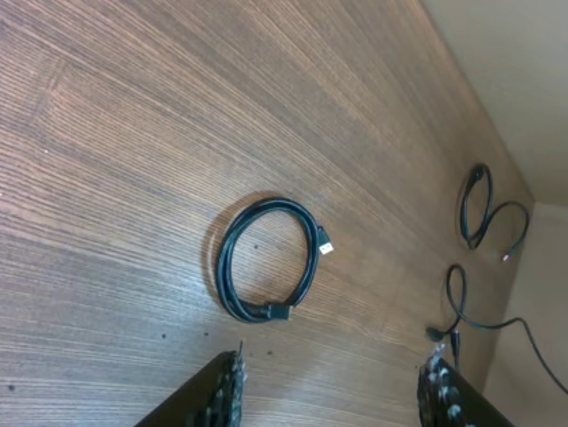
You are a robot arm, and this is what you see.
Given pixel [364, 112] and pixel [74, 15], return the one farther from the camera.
Pixel [364, 112]
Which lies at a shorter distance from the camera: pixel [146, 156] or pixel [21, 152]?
Pixel [21, 152]
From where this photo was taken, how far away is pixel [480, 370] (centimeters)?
83.5 centimeters
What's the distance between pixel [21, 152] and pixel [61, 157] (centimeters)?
2.1 centimeters
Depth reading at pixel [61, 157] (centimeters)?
27.7 centimeters
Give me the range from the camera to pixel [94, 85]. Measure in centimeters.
28.4 centimeters
